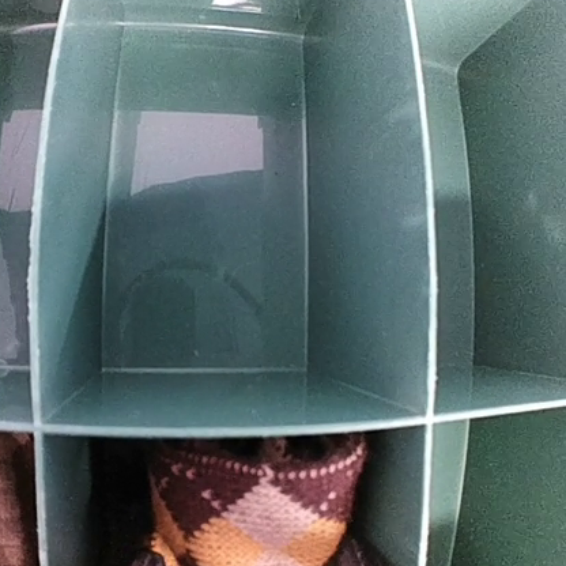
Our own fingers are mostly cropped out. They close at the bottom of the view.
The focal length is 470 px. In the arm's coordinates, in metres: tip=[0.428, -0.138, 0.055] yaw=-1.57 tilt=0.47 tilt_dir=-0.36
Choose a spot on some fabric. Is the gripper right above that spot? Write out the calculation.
Fabric: pixel (249, 527)
Spot straight below the gripper: (250, 562)
Offset right in the image ≈ -0.003 m
Offset up in the image ≈ 0.015 m
Image right, in the arm's axes = (cos(yaw), sin(yaw)) = (cos(-1.57), sin(-1.57)) = (0.001, -1.000)
Image up, in the arm's axes = (-sin(yaw), cos(yaw)) = (1.000, 0.001)
Move = offset right * image right + offset up * image up = -0.003 * (0.001, -1.000) + 0.015 * (1.000, 0.001) = (0.015, 0.003) m
Goal = tip + move = (0.428, -0.138) + (0.015, 0.003) = (0.443, -0.135) m
Length of the move = sqrt(0.015^2 + 0.003^2) = 0.015 m
Lined up (within 0.02 m)? 0.015 < 0.02, so yes
